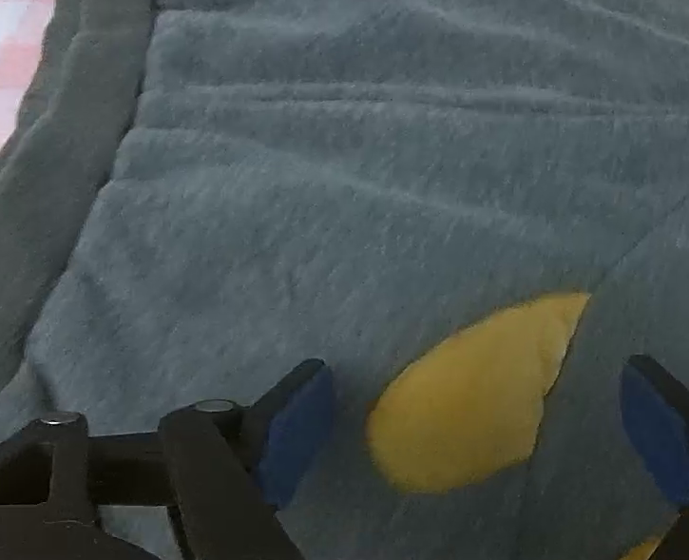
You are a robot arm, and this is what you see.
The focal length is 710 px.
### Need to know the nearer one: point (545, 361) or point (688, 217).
point (545, 361)

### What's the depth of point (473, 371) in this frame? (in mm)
about 179mm

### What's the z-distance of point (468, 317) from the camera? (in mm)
about 187mm

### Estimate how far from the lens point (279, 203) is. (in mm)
about 194mm

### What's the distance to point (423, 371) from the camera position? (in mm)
about 177mm

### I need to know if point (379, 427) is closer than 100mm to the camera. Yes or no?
no

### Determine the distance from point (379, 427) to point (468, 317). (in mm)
about 41mm

